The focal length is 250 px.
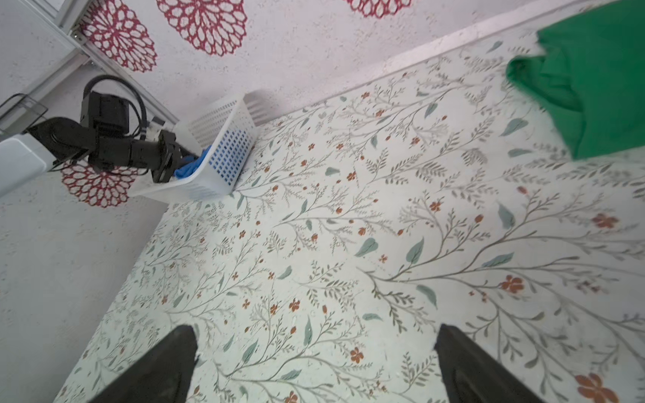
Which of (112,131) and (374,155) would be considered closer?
(374,155)

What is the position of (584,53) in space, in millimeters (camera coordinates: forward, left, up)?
(272, -281, 149)

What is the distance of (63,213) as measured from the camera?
1.999ft

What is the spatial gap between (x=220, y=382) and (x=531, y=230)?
1.324ft

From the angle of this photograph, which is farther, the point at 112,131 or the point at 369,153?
the point at 112,131

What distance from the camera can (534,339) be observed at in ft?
0.683

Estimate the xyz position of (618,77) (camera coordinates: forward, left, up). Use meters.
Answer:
(0.250, -0.290, 0.114)

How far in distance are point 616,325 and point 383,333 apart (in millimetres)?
176

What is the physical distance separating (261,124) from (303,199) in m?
0.350

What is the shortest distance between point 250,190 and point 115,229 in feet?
1.467

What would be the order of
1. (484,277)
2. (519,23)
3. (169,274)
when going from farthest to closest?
(169,274) > (519,23) > (484,277)

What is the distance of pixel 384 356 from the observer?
0.257m

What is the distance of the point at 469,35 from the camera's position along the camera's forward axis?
1.459 feet

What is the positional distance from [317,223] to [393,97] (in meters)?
0.257

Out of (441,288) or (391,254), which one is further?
(391,254)

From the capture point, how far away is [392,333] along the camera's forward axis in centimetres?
26.4

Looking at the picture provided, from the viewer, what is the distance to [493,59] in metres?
0.380

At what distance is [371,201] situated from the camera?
363mm

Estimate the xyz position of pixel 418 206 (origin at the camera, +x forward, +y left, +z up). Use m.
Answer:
(0.322, -0.121, -0.005)

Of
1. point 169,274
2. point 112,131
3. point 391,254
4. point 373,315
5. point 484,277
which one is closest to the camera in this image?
point 484,277

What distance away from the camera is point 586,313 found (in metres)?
0.201

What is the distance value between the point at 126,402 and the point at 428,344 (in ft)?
0.812

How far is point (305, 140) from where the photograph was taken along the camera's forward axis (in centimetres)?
54.0
